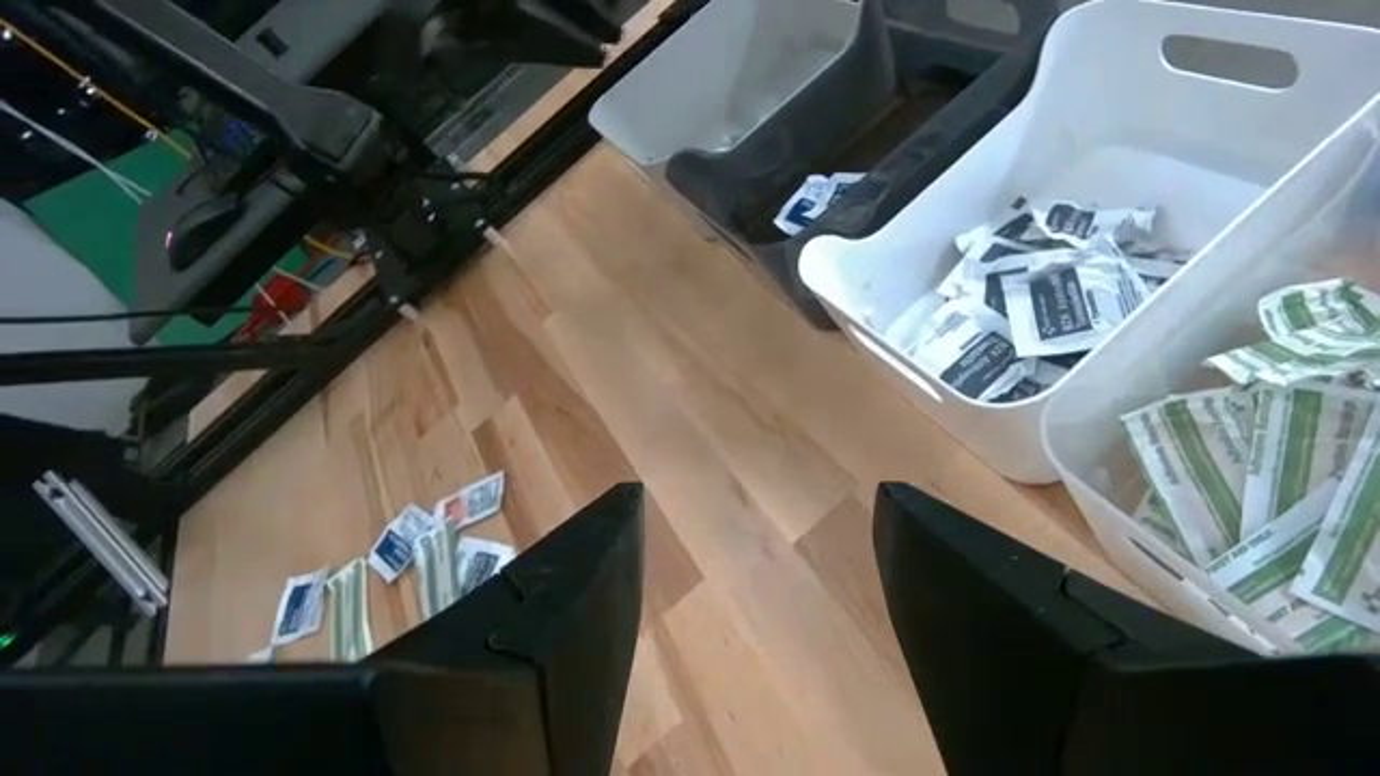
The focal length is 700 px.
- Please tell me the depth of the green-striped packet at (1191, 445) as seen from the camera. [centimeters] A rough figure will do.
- 24 cm
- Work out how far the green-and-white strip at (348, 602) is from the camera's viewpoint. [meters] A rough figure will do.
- 0.47 m
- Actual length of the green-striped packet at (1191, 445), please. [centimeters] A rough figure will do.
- 5 cm
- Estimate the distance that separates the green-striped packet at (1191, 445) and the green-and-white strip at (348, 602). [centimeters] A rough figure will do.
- 49 cm
